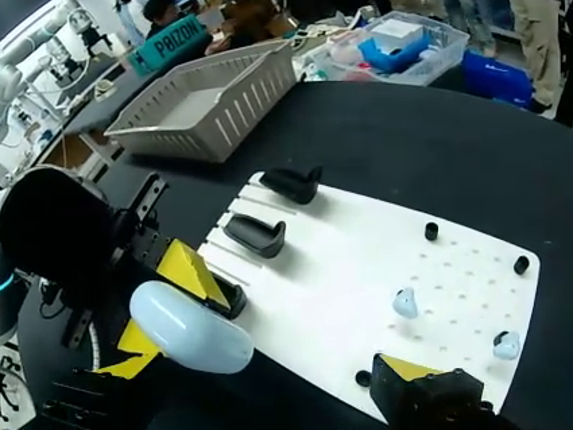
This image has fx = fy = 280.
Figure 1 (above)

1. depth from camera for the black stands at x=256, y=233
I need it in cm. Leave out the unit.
23.1
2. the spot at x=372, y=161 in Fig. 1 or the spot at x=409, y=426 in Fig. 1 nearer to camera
spot at x=409, y=426 in Fig. 1
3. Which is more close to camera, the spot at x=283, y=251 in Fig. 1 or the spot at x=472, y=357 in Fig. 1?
spot at x=472, y=357 in Fig. 1
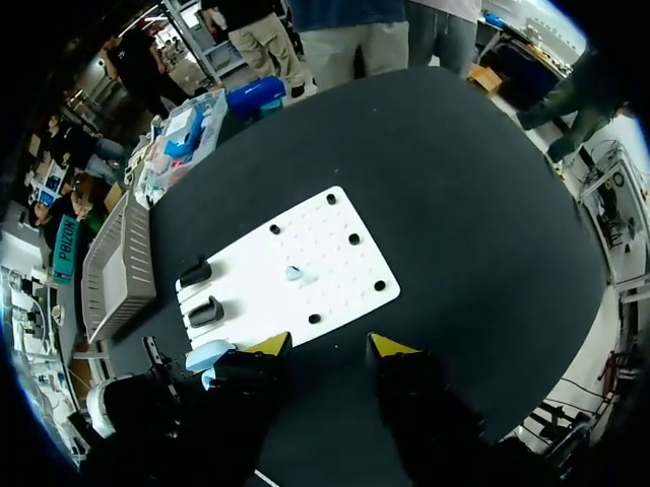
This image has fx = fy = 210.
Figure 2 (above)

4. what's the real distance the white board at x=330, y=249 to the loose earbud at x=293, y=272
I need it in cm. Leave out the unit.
5.6
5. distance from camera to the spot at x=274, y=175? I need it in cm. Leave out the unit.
30.6
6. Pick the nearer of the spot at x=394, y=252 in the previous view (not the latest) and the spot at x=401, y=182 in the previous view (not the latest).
spot at x=394, y=252 in the previous view (not the latest)
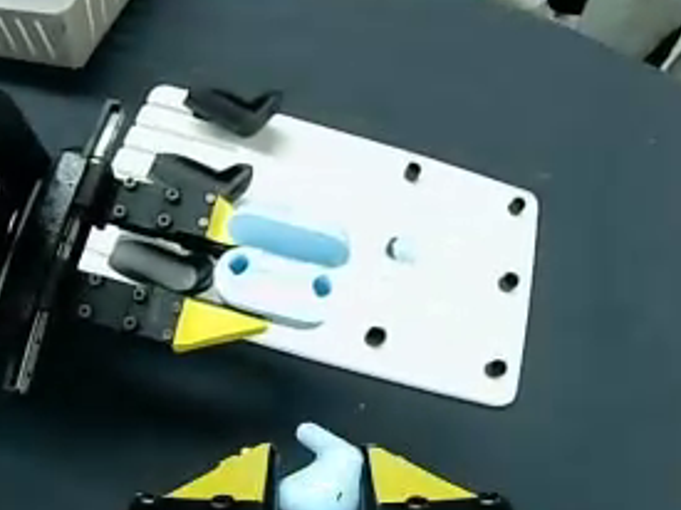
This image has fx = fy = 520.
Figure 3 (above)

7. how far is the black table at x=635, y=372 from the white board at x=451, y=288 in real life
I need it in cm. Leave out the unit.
16.4
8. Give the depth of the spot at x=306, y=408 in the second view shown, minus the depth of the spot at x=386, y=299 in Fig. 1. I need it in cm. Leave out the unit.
2.8
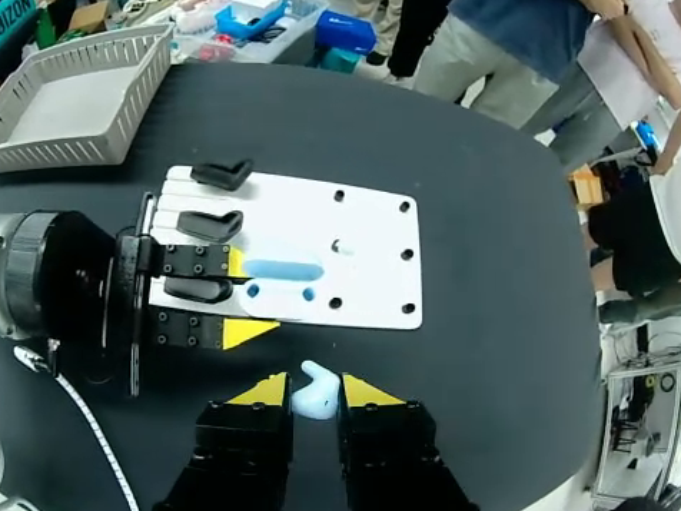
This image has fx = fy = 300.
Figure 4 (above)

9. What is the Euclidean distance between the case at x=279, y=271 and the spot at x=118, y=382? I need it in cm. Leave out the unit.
22.5
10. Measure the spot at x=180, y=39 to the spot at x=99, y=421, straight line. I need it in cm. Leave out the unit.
73.4
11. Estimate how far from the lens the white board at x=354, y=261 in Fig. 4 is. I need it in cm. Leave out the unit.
31.9
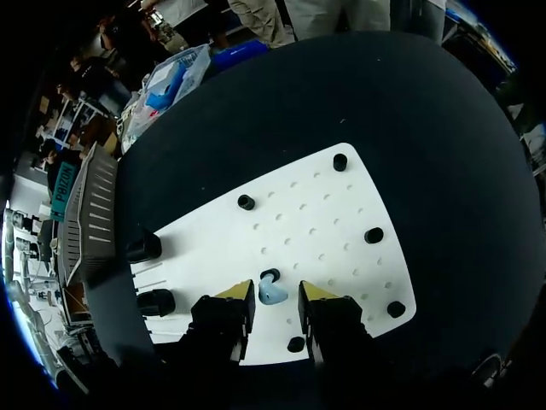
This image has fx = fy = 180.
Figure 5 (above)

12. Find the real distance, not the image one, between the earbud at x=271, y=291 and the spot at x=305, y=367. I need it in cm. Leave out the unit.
9.6
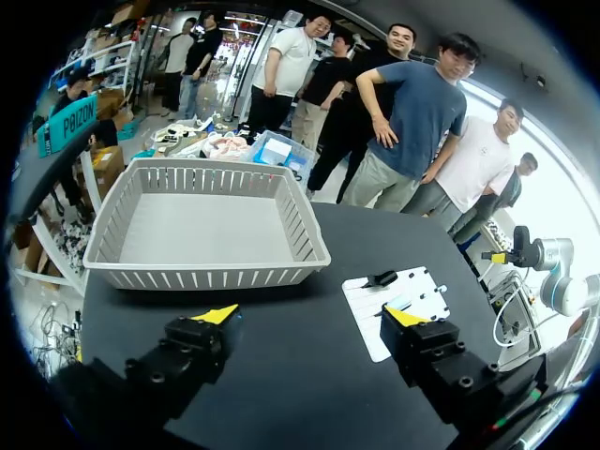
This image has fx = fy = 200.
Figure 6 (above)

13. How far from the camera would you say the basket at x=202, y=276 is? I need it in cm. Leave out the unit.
20.5
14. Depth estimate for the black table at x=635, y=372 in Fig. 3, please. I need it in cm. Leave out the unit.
34.2
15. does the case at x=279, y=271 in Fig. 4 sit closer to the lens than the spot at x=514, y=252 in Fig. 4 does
Yes
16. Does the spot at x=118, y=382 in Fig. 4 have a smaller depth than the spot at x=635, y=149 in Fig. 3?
Yes
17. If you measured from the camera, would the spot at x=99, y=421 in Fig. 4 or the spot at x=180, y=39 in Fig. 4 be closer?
spot at x=99, y=421 in Fig. 4
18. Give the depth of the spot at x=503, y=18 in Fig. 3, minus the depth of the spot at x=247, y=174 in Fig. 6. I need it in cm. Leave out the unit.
9.0
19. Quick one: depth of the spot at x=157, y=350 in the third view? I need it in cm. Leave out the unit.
30.0
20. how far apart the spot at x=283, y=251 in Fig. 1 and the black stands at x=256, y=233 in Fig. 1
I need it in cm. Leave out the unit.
3.1
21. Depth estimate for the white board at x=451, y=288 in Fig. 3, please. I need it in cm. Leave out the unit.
33.5
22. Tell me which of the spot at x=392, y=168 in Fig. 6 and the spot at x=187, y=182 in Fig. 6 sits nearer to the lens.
spot at x=187, y=182 in Fig. 6
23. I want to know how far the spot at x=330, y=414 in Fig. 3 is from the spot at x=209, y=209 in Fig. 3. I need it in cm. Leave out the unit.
15.5
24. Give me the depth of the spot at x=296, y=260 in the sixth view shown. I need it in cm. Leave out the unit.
34.0
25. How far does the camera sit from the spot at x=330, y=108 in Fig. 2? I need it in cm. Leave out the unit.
32.8
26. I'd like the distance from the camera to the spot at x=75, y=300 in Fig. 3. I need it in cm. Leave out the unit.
19.2
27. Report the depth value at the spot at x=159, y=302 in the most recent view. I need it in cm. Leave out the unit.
19.9
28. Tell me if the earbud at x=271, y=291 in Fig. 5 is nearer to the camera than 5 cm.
No
